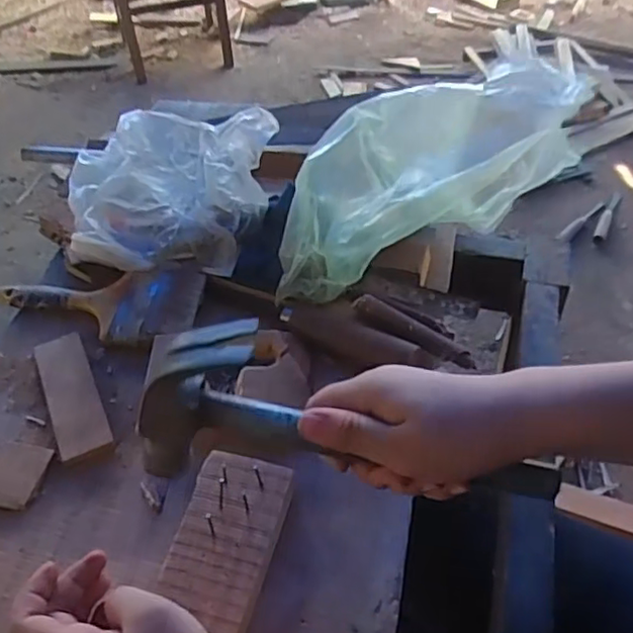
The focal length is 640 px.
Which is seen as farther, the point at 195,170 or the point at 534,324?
the point at 195,170

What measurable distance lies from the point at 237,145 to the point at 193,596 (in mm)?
414

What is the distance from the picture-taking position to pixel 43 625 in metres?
0.350

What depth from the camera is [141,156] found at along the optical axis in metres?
0.690

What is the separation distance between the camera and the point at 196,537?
44.6cm

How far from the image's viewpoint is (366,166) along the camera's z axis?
57.7 cm

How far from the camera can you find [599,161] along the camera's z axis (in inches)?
82.95

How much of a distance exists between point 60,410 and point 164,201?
9.99 inches

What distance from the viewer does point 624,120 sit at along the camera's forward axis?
7.463ft

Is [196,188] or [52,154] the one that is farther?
[52,154]

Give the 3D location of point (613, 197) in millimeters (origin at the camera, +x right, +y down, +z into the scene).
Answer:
(882, -353, 1901)

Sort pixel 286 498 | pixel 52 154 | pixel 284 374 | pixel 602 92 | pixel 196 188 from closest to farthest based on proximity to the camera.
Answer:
1. pixel 286 498
2. pixel 284 374
3. pixel 196 188
4. pixel 52 154
5. pixel 602 92

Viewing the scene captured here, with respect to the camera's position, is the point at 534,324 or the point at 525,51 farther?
the point at 525,51

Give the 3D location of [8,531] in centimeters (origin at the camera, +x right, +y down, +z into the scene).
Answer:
(-23.3, 16.2, 48.3)

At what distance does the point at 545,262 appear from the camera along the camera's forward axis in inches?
26.94

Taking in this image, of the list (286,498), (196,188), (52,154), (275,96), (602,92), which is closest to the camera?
(286,498)

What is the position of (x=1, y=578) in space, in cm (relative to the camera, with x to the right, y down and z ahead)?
(-22.6, 18.8, 45.9)

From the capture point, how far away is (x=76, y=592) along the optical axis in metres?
0.382

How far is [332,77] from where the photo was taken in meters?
2.657

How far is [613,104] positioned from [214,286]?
2164mm

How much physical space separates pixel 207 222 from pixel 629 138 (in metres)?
2.029

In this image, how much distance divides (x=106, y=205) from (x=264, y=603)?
17.02 inches

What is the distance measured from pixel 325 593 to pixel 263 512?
0.069m
